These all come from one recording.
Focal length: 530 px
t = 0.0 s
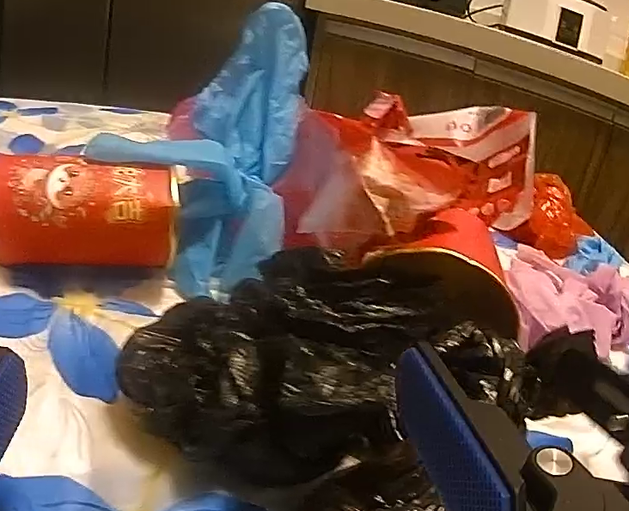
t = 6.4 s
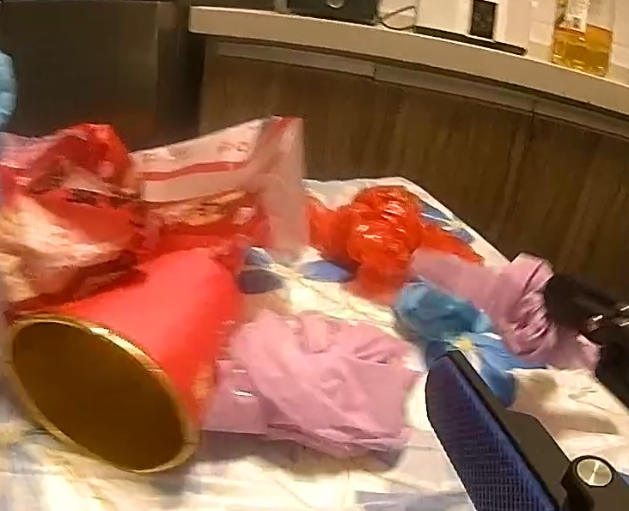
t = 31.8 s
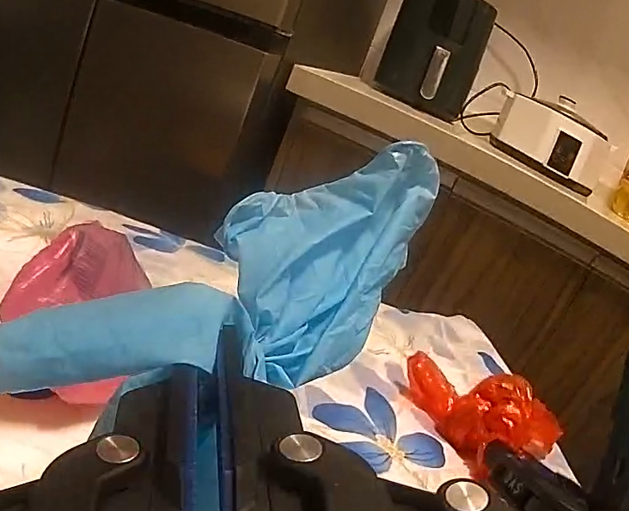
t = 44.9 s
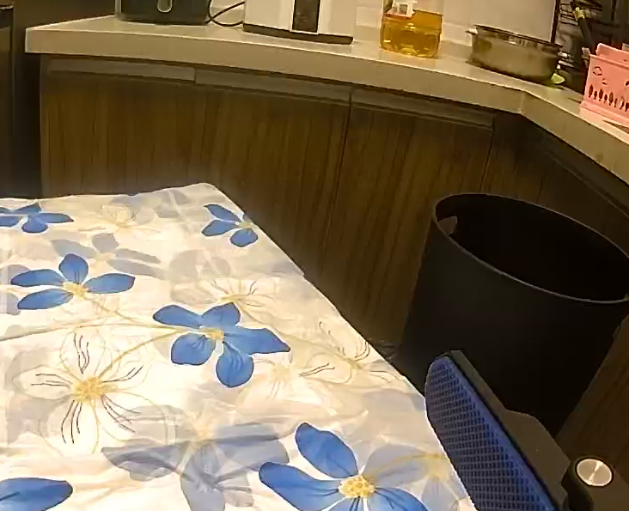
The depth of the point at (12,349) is thirty-one centimetres.
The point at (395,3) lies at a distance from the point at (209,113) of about fifty-eight centimetres.
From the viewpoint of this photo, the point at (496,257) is sixty centimetres away.
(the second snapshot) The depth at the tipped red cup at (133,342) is sixteen centimetres.
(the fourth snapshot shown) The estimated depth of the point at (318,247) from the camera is one hundred ten centimetres.
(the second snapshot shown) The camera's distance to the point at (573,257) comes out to ninety-three centimetres.
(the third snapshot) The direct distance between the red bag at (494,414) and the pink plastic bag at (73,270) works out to twenty-nine centimetres.
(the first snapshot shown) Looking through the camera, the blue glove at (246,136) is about twenty-six centimetres away.
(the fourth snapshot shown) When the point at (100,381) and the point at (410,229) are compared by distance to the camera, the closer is the point at (100,381).
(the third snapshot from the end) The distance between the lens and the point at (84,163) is twenty-one centimetres.
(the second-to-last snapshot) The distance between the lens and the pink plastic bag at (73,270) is twenty-one centimetres.
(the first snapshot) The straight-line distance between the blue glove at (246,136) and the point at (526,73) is eighty-one centimetres.
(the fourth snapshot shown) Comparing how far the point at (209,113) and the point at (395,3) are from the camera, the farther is the point at (395,3).
